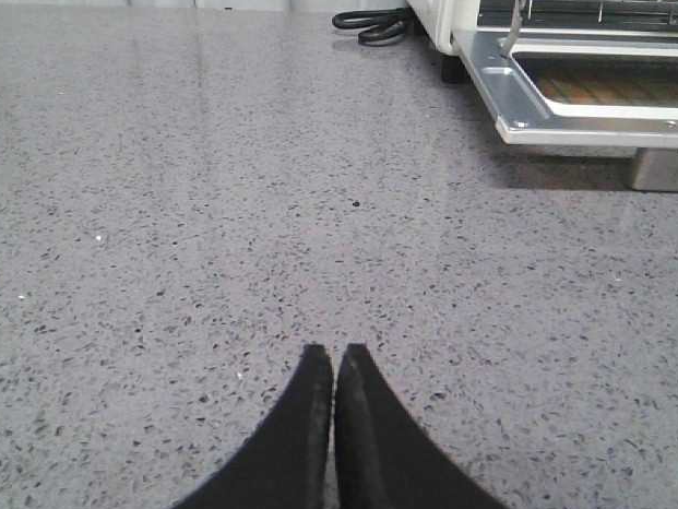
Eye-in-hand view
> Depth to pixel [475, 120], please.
34.9 centimeters.
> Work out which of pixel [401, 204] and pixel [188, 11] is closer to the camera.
Pixel [401, 204].
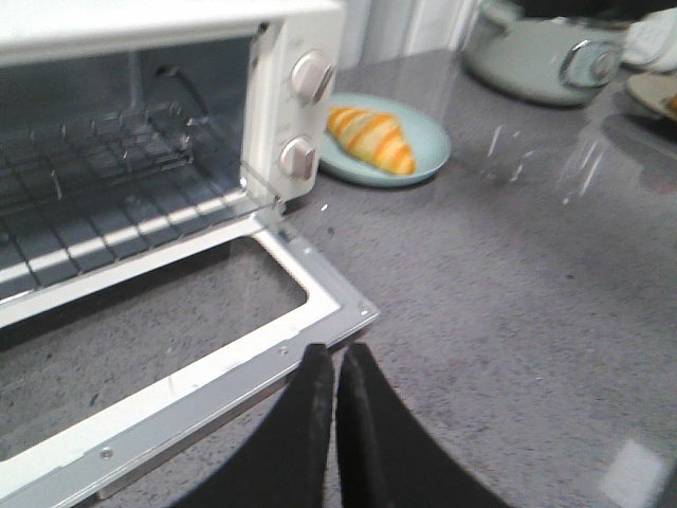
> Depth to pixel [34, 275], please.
34.9 centimeters.
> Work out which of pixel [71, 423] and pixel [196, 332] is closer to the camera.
Pixel [71, 423].
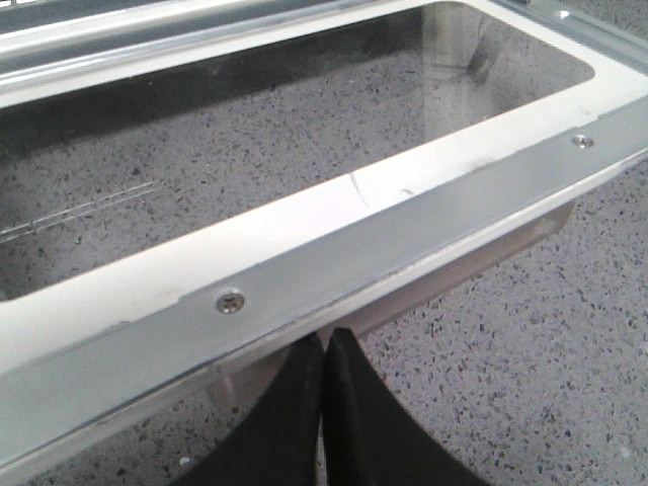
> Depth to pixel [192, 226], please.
20.7 centimeters.
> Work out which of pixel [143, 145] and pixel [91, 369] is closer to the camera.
Pixel [91, 369].
